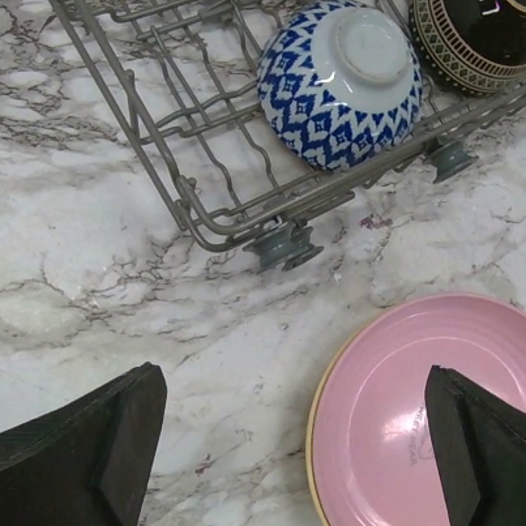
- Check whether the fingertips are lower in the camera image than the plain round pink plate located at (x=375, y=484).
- no
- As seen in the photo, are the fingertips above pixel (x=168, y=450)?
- yes
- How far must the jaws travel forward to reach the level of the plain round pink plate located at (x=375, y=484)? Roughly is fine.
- 51 mm
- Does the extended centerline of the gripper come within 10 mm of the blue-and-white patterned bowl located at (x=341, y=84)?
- no
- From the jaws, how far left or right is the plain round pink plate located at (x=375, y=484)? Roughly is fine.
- 45 mm right
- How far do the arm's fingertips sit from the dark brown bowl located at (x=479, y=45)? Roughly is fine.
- 313 mm
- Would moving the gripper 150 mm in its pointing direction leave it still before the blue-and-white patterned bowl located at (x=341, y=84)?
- yes
